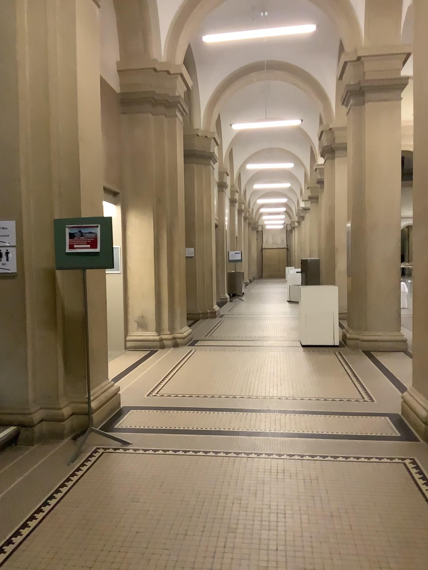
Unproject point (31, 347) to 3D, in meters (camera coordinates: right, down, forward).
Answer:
(-1.53, 0.53, 3.95)

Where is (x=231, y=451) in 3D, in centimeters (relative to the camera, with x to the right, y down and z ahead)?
(13, 127, 356)

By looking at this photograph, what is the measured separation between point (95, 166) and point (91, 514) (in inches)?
115

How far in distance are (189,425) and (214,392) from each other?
33.7 inches

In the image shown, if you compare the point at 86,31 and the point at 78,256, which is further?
the point at 86,31

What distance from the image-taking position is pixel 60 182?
404 cm

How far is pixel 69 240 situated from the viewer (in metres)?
3.69

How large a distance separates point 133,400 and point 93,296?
48.0 inches

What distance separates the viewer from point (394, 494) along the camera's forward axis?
2896 millimetres

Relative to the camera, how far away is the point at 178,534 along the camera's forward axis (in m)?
2.53

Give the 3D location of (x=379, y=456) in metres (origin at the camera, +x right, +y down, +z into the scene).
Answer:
(1.19, 1.25, 3.43)

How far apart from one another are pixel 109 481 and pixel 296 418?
1.83m

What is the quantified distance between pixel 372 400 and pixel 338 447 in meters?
1.16

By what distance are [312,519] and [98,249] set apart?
238 centimetres

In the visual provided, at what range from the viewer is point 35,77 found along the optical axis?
3.91 meters

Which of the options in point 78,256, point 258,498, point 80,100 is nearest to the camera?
point 258,498

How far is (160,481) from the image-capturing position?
10.2ft

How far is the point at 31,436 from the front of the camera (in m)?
3.80

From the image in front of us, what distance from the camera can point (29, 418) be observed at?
3898 mm

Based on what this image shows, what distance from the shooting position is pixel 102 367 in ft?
13.7

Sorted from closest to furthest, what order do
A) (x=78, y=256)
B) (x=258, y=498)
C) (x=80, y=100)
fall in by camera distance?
(x=258, y=498), (x=78, y=256), (x=80, y=100)
